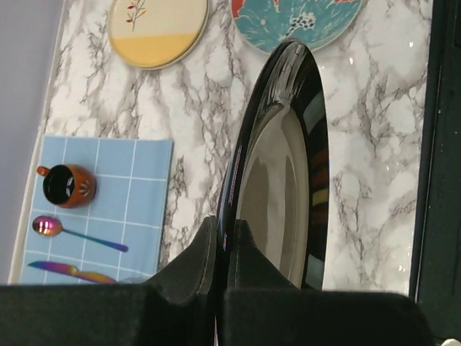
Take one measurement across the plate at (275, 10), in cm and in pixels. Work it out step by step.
True span ≈ 20.0 cm
Opposite edges: (233, 16), (356, 16)
Span in pixels = 356 − 233 = 123 px
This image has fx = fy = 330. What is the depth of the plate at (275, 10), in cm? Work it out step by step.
Depth = focal length × true span ÷ span in pixels = 330 × 20.0 ÷ 123 = 53.7 cm
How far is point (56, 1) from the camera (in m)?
0.701
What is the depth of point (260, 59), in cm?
56.0
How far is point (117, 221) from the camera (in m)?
0.605
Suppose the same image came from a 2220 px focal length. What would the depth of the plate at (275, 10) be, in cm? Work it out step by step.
Depth = focal length × true span ÷ span in pixels = 2220 × 20.0 ÷ 123 = 361.0 cm
